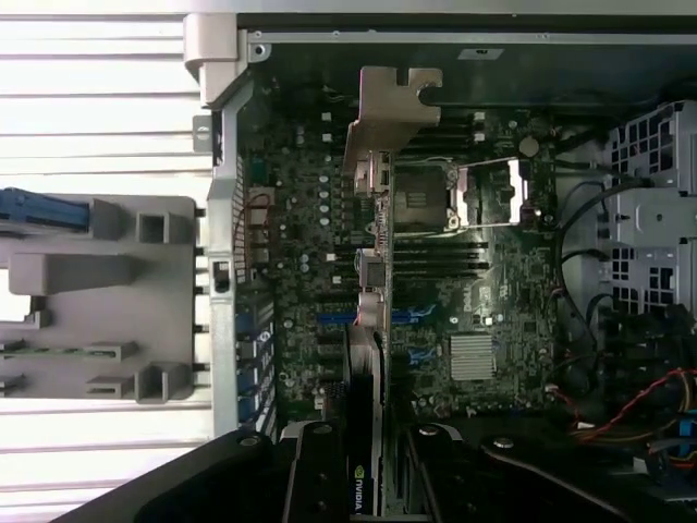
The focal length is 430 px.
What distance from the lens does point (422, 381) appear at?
0.430 meters

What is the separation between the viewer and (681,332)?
0.353 m

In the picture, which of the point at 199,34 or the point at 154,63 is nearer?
the point at 199,34

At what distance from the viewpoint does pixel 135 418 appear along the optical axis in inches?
17.46

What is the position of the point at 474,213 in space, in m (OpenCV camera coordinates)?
(0.125, -0.053, 0.423)

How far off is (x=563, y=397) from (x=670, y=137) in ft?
0.833

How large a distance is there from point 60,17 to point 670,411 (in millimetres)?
679

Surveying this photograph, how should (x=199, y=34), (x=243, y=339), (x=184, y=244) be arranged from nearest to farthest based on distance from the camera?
(x=199, y=34), (x=243, y=339), (x=184, y=244)

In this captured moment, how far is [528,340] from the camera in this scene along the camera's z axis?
43.3 centimetres

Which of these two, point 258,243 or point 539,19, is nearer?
point 539,19

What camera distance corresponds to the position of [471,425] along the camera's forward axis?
0.402 meters

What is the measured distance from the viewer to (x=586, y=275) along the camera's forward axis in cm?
44.7

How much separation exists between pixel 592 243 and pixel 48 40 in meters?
0.603

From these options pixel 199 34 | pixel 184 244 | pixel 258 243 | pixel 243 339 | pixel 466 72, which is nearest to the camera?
pixel 199 34

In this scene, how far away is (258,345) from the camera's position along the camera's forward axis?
0.333 meters

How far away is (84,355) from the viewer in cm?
40.9

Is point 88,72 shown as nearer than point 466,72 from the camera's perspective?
No

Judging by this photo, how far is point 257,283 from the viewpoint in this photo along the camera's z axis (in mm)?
388

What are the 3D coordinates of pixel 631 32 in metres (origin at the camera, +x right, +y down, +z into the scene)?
(0.189, -0.156, 0.283)

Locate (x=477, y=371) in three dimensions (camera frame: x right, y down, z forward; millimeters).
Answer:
(129, 104, 426)

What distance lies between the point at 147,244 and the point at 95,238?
4.9 centimetres

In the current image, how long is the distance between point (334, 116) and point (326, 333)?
21.4 centimetres

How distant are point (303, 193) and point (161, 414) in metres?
0.273
